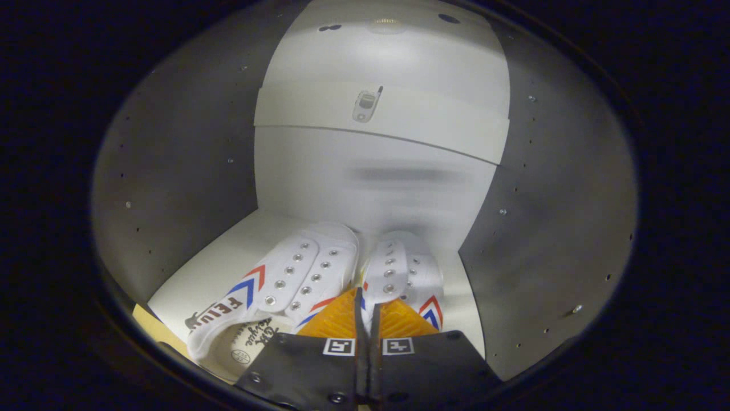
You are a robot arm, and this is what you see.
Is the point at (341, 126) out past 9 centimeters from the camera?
Yes
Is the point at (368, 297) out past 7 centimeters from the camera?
Yes
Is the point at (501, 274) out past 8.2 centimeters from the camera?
Yes
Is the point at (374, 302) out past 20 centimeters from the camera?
No
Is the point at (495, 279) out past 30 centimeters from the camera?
No
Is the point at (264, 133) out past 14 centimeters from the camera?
Yes
